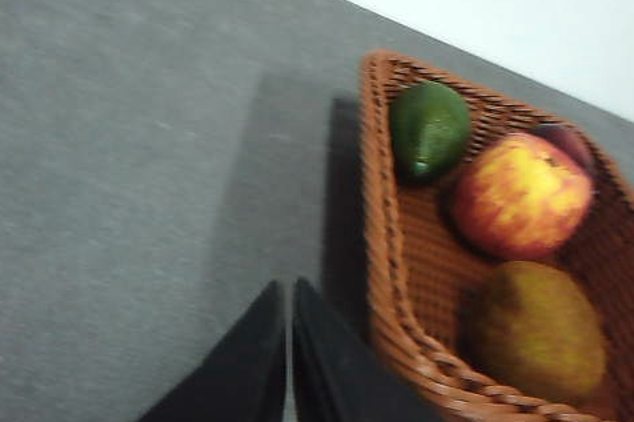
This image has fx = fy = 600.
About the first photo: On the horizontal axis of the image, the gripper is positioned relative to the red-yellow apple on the left.
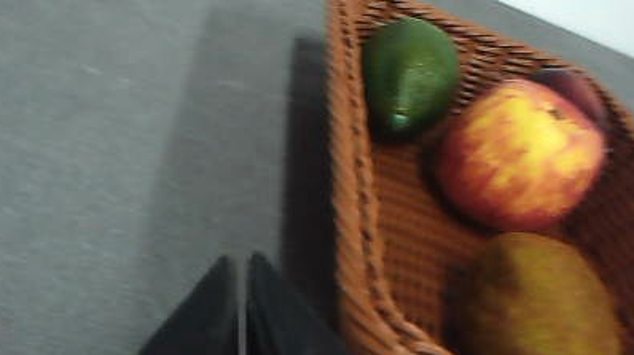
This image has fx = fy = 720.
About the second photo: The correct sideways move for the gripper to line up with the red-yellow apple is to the right.
